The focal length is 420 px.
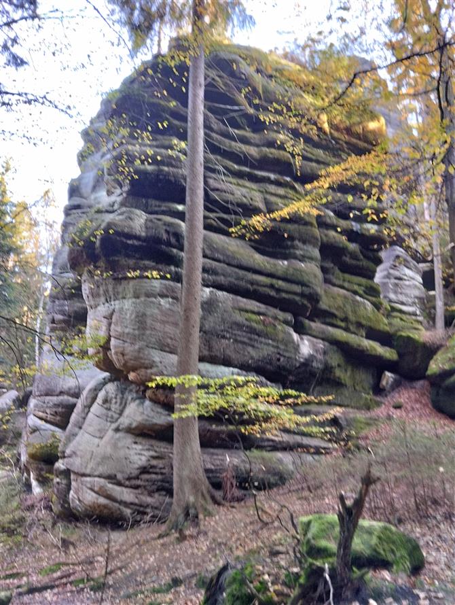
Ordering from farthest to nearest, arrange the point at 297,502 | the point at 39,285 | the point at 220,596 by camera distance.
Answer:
the point at 39,285, the point at 297,502, the point at 220,596

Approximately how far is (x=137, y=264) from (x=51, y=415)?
7272 mm

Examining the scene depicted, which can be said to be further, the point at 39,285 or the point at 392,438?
the point at 39,285

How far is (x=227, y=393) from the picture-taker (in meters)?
8.90

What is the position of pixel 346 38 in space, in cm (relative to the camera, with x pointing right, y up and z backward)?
(179, 398, -634)

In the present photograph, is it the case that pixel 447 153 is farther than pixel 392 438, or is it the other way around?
pixel 392 438

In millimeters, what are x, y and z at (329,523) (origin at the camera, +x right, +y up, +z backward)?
(1210, -2625, -5016)

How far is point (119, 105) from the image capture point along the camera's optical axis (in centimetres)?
1288

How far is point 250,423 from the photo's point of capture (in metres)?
10.4

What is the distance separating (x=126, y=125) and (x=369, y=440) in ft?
36.7

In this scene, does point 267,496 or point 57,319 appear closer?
point 267,496

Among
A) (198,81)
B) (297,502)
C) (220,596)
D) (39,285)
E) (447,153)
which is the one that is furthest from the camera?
(39,285)

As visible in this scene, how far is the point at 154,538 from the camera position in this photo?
315 inches

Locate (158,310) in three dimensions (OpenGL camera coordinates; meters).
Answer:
(-1.72, -0.21, -10.50)

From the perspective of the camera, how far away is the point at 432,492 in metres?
6.20

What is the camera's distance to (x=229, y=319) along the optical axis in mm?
11211

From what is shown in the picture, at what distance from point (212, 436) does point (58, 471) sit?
4489 millimetres

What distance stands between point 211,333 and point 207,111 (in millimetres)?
7472

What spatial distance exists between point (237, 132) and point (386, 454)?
1067cm

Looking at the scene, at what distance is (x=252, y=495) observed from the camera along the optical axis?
9.57 m

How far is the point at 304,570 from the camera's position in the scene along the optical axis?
4.06 metres

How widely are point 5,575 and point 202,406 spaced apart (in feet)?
16.7

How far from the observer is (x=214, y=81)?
13766 millimetres
